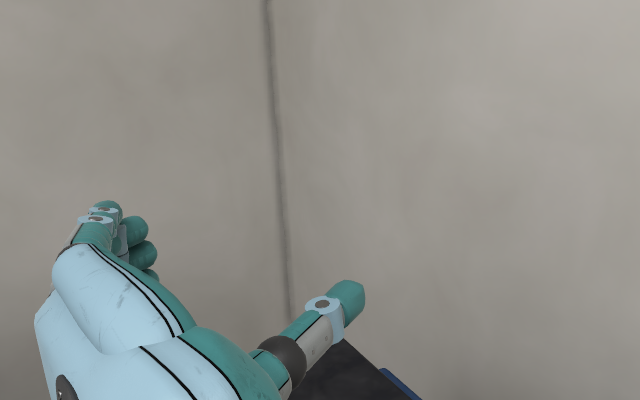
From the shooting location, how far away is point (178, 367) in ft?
0.344

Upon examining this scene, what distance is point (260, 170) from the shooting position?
1545 mm

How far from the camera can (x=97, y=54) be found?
3.983 ft

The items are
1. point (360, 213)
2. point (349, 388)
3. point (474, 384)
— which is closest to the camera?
point (349, 388)

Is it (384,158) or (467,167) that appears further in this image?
(384,158)

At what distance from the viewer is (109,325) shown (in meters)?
0.120

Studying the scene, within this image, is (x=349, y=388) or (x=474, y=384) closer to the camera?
(x=349, y=388)

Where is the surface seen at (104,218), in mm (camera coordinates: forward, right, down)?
(192, -93, 8)

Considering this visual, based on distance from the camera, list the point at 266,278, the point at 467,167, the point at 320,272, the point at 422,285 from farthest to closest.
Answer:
the point at 266,278, the point at 320,272, the point at 422,285, the point at 467,167

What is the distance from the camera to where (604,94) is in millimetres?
605

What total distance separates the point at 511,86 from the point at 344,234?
0.667m

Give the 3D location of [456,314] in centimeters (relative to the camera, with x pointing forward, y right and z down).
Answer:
(94.1, 28.8, 24.2)

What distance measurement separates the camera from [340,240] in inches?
51.36

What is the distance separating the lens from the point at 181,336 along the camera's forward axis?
117mm

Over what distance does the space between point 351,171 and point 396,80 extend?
0.979ft

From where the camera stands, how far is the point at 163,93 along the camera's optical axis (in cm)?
132.4

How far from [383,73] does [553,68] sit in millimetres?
401

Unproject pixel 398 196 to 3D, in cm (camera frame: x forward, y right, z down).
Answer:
(103.2, 18.2, -0.8)

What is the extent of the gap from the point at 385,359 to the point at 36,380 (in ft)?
3.410

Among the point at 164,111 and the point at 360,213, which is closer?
the point at 360,213

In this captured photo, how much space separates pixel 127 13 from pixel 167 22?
107 mm

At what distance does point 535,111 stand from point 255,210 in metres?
1.056

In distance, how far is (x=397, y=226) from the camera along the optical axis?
3.468 feet
